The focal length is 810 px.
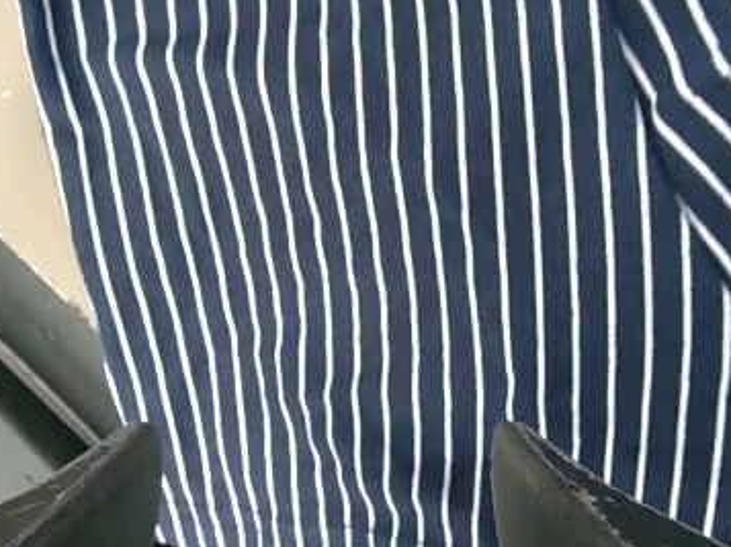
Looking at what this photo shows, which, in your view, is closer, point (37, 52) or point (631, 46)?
point (631, 46)

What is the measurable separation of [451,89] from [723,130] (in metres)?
0.048

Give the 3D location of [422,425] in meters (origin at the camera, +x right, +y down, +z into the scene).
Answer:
(0.012, 0.031, 0.164)

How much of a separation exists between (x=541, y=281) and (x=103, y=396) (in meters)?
0.129

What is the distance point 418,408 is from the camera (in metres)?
0.164

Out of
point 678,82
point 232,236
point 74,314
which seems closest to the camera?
point 678,82

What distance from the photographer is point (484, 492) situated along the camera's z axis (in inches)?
6.31

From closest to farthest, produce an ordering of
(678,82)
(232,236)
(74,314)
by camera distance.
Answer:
(678,82) < (232,236) < (74,314)

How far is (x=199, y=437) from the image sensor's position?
18.8cm

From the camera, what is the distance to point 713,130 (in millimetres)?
136

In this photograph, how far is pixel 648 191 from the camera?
0.466 ft

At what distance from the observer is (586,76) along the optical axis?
144 mm

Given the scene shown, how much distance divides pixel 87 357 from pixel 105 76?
0.080m

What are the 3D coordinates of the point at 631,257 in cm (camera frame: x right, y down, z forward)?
(4.7, -0.3, 14.4)

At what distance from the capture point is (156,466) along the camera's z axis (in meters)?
0.142

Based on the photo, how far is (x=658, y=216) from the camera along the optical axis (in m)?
0.142

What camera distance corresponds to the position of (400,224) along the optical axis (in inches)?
6.32

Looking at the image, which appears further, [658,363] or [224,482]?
[224,482]

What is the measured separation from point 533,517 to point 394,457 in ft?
0.174

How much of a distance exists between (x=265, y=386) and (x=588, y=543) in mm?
99

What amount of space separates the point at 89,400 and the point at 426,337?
0.110 meters

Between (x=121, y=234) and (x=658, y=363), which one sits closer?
(x=658, y=363)

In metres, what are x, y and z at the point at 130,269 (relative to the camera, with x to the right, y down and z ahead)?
(-0.053, -0.001, 0.181)
